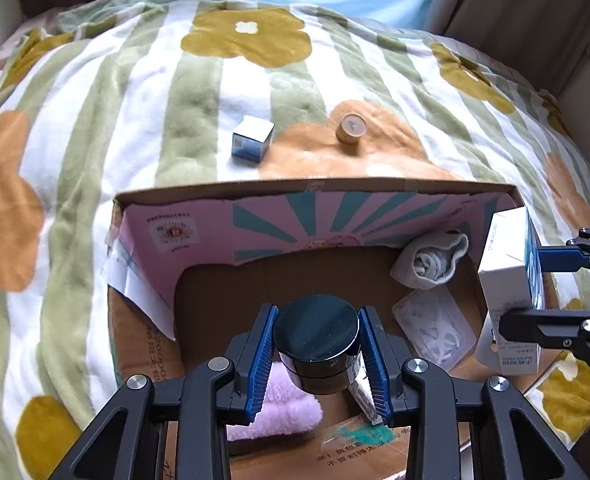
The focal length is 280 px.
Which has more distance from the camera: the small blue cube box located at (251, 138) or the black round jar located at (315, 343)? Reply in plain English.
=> That would be the small blue cube box.
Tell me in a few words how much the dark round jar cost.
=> Can't tell from the photo.
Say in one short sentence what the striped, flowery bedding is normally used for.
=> It is normally used to cover a bed and keep a sleeper warm.
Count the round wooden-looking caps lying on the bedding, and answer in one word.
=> One
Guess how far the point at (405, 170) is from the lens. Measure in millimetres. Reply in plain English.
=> 330 millimeters from the camera.
